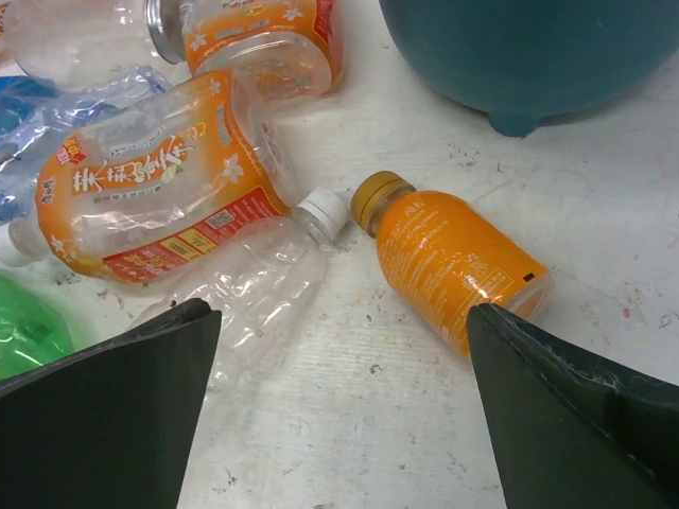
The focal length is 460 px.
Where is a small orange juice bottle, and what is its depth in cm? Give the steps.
Location: (454, 265)
Edge pixels: (408, 300), (477, 213)
Apparent span = √((477 − 408)² + (300 − 213)²) = 111 px
True span ≈ 5.9 cm
Depth = focal length × true span / apparent span = 460 × 5.9 / 111 = 24.5 cm
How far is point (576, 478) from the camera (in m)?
0.081
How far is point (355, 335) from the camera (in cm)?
28.6
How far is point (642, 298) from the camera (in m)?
0.264
